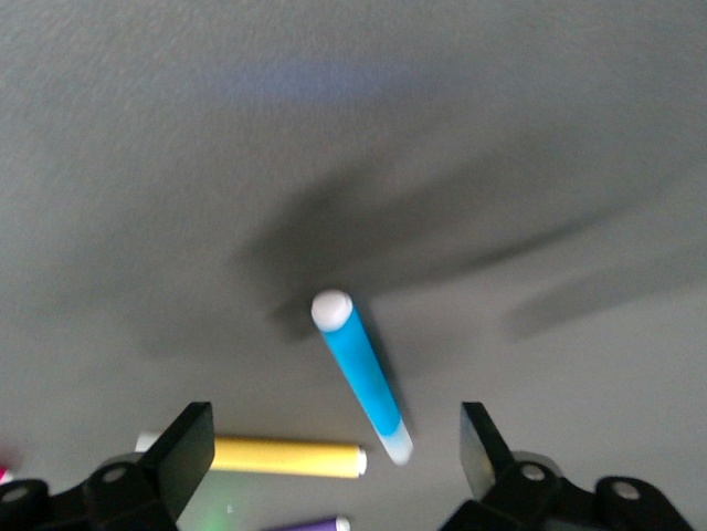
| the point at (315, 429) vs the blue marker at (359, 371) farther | the point at (315, 429) |
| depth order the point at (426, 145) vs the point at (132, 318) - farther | the point at (132, 318) |
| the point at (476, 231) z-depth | 0.139 meters |
